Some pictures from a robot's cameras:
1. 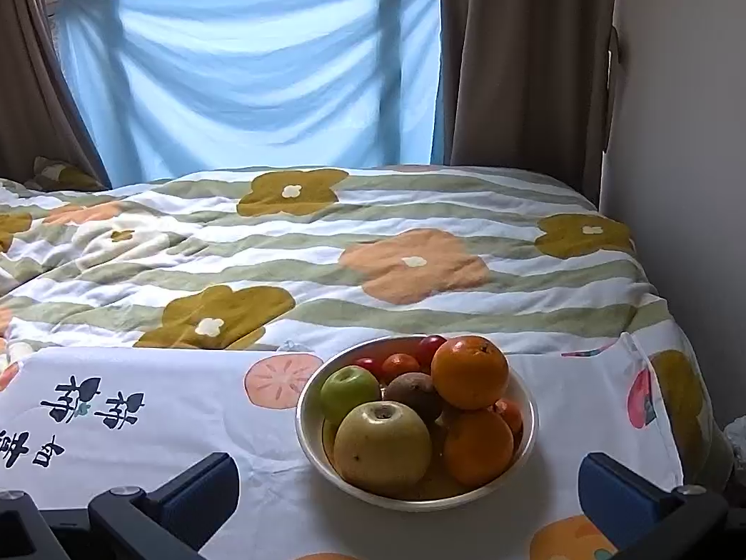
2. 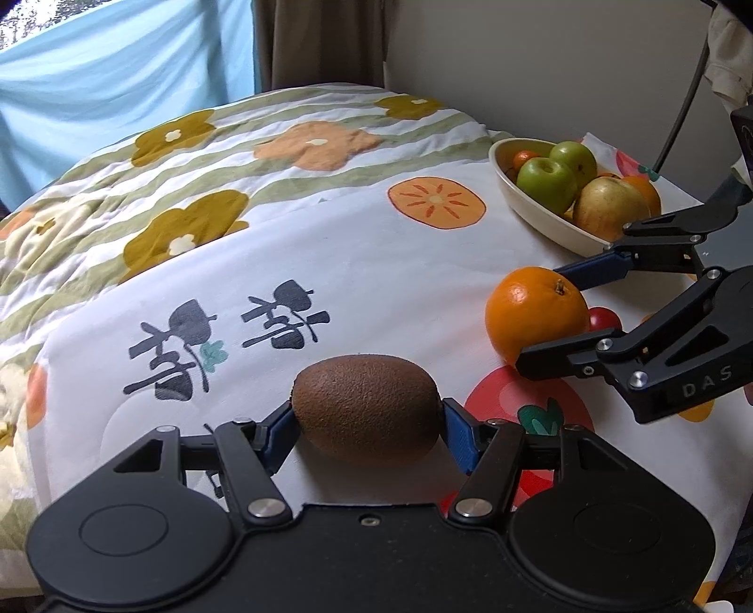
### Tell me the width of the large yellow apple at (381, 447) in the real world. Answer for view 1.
7 cm

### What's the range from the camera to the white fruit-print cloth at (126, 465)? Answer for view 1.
42 cm

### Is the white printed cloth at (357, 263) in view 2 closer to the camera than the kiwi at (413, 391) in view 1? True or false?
True

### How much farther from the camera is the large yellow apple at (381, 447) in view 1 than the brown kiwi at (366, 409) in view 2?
24 cm

